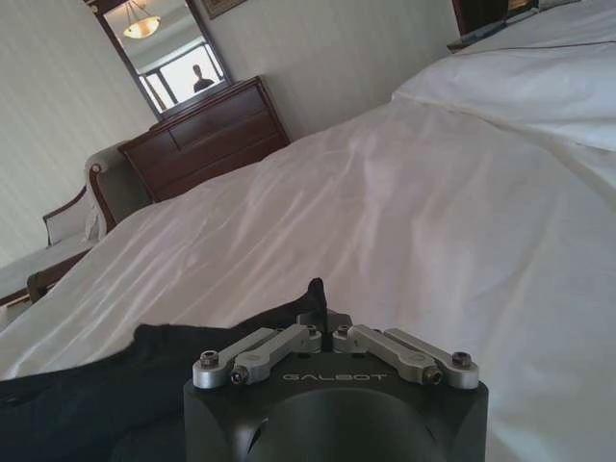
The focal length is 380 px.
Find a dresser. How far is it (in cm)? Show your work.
Location: (232, 129)
Edges: (139, 176), (273, 109)
Apparent size = sqrt((273 - 139)**2 + (176 - 109)**2) = 150 px
Real size ~ 111.5 cm
Distance from the camera = focal length * real size / apparent size = 380 * 111.5 / 150 = 282.5 cm
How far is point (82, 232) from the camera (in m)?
3.19
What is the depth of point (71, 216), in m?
3.23
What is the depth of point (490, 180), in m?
0.49
